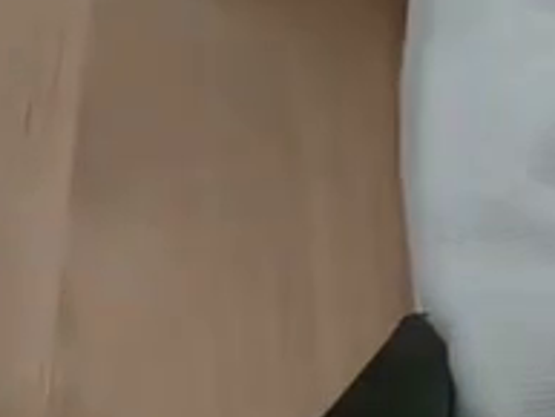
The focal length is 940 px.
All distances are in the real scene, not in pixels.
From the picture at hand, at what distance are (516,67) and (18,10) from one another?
120 mm

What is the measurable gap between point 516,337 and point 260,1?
0.277 ft

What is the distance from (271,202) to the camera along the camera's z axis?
0.143 metres

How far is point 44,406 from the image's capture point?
156 mm

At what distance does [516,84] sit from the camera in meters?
0.107

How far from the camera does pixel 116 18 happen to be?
0.178 metres

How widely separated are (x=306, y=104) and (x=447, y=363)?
65mm

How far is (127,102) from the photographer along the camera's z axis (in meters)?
0.169

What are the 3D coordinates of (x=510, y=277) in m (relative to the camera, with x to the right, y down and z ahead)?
(0.025, 0.008, 0.099)

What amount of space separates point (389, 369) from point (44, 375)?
85 millimetres

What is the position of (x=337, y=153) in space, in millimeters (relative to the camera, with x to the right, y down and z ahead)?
(9, -8, 139)

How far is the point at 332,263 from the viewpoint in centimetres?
13.3

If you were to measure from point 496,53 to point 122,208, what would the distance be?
75mm

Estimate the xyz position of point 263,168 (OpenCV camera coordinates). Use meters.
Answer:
(-0.002, -0.006, 0.147)

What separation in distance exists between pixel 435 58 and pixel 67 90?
86 mm

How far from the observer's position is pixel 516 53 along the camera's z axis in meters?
0.108

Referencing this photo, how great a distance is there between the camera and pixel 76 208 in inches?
6.58

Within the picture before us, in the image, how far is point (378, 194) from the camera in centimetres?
13.3
